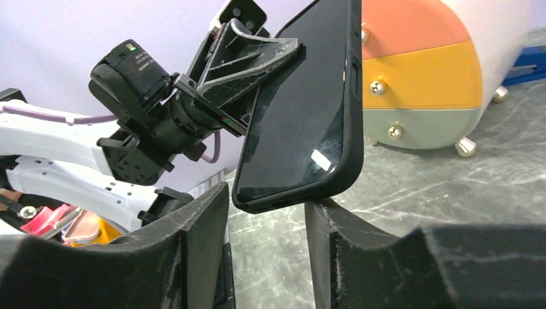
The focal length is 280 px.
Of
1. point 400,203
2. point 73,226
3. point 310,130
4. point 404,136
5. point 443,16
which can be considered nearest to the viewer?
point 310,130

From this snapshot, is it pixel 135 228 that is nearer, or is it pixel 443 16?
pixel 443 16

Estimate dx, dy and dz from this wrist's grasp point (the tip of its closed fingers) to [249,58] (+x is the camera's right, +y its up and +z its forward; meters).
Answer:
(-0.015, 0.088, 0.055)

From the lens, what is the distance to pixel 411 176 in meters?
0.409

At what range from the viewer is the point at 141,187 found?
0.424 metres

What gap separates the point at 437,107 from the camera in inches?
13.39

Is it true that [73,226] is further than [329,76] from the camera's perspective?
Yes

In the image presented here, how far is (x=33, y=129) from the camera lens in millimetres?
331

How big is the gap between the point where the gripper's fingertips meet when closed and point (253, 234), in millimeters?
370

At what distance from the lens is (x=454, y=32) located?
0.275 meters

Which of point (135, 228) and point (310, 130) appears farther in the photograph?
point (135, 228)

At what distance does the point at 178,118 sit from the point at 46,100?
0.520m

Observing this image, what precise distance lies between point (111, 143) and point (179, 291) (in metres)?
0.289

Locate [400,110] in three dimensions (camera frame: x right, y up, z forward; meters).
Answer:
(0.169, 0.059, 0.385)

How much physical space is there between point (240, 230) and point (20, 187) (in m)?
0.338

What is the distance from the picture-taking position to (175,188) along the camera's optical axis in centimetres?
75.6

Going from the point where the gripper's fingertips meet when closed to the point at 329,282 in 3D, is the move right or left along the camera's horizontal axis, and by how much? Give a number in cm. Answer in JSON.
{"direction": "right", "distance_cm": 2.1}

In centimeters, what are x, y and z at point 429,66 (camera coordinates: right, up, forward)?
(17.1, 9.8, 31.3)

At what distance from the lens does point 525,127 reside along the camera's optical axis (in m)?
0.373

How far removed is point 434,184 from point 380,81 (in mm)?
158

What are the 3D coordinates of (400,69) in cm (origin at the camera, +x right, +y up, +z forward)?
(15.0, 10.2, 34.1)

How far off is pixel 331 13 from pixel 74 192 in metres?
0.422

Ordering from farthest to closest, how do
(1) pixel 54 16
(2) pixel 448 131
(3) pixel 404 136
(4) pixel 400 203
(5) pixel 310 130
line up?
(1) pixel 54 16, (3) pixel 404 136, (4) pixel 400 203, (2) pixel 448 131, (5) pixel 310 130

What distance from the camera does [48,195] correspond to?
1.325 ft

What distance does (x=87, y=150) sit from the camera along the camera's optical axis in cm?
32.4

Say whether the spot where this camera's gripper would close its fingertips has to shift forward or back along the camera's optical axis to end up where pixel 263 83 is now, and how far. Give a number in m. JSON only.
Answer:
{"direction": "forward", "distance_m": 0.041}

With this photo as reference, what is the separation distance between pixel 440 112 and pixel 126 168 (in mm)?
381
